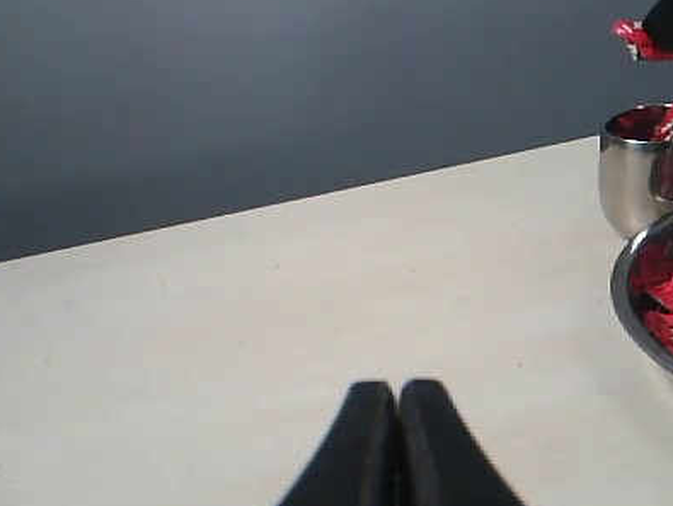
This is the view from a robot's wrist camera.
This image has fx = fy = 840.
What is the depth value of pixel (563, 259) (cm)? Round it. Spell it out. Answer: fifty-seven centimetres
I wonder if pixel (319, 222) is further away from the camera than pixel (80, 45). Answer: no
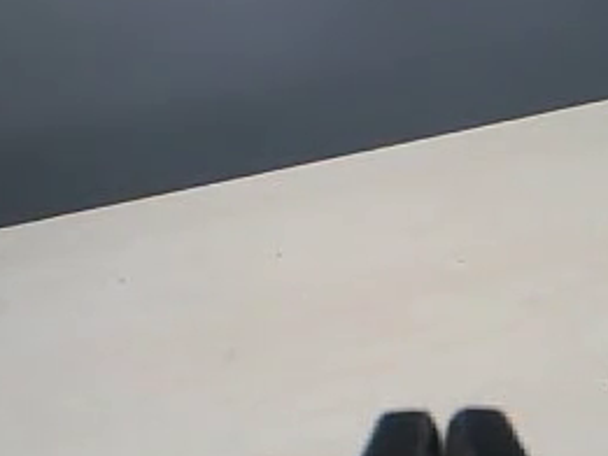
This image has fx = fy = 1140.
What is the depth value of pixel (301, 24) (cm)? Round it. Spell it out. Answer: ninety-three centimetres
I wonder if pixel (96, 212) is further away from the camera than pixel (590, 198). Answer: yes
